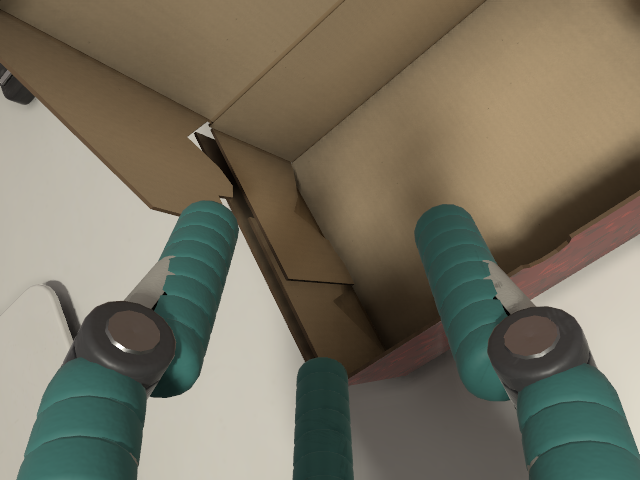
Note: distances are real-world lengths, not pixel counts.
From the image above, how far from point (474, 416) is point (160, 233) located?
20.6cm

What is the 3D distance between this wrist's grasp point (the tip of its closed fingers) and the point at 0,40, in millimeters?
113

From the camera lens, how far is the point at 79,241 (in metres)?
0.38

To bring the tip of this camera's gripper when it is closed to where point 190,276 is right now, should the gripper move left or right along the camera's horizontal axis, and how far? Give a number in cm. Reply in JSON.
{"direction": "left", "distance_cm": 2.5}

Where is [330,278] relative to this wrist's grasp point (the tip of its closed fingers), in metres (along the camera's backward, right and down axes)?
(-0.118, 0.003, 0.001)

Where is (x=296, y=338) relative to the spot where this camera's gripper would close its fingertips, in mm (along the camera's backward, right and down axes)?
(-73, -10, 19)

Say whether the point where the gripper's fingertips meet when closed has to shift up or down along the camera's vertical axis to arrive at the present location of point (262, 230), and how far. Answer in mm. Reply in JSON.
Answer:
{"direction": "up", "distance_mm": 20}

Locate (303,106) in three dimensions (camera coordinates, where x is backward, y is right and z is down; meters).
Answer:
(-0.259, -0.008, -0.061)

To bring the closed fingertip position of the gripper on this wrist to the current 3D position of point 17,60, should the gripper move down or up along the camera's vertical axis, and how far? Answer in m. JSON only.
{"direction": "up", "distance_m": 0.064}

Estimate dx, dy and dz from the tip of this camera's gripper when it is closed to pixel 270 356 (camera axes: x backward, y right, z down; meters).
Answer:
(-0.161, -0.027, 0.044)

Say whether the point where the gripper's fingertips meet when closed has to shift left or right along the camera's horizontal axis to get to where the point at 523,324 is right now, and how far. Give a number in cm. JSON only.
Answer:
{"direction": "right", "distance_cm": 2.9}

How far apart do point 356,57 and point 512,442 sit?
174 millimetres

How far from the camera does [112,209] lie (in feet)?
1.19

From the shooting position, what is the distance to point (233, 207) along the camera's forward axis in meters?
0.22

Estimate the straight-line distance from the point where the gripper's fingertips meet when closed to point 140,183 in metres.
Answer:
0.07

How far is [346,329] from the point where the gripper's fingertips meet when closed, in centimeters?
10.5

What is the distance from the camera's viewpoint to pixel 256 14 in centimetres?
20.1

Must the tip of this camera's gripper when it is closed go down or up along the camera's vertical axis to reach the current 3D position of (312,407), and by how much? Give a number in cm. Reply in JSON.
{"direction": "down", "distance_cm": 2.5}

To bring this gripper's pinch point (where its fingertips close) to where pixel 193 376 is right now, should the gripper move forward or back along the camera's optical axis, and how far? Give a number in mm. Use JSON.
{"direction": "back", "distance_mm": 39}

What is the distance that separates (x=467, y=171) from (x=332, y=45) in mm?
80
